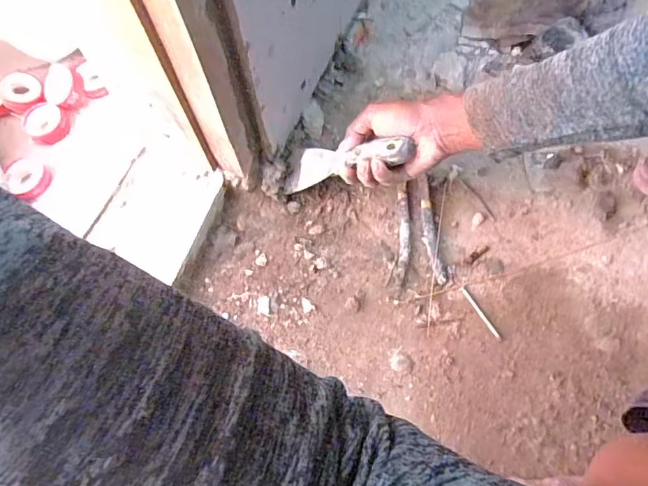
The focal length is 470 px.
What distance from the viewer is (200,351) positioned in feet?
0.433

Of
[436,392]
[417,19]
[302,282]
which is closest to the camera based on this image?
[436,392]

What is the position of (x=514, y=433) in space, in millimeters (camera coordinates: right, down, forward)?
(210, 210, 521)

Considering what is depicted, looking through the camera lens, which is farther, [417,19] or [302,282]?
[417,19]

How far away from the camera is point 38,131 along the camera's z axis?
0.643 meters

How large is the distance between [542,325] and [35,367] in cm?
57.3

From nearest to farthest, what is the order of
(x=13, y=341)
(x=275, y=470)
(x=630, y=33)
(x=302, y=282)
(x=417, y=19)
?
1. (x=13, y=341)
2. (x=275, y=470)
3. (x=630, y=33)
4. (x=302, y=282)
5. (x=417, y=19)

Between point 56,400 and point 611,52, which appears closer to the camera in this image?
point 56,400

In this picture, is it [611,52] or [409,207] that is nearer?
[611,52]

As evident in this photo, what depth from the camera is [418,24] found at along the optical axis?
0.748 metres

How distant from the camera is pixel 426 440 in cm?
16.7

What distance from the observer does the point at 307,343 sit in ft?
1.848

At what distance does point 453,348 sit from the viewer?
1.843ft

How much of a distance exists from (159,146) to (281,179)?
0.164m

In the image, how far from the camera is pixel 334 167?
1.839 feet

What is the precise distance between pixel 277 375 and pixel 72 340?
0.067m

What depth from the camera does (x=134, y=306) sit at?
0.123 m

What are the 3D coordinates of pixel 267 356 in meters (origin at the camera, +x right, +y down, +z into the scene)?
(-0.019, 0.038, 0.157)

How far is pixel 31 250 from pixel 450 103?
43.9 cm

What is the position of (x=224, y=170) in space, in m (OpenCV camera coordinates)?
(-0.128, -0.093, 0.606)

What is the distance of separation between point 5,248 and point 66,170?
0.608m

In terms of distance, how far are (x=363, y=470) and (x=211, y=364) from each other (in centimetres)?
6.0

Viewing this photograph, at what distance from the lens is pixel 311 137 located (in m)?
0.671
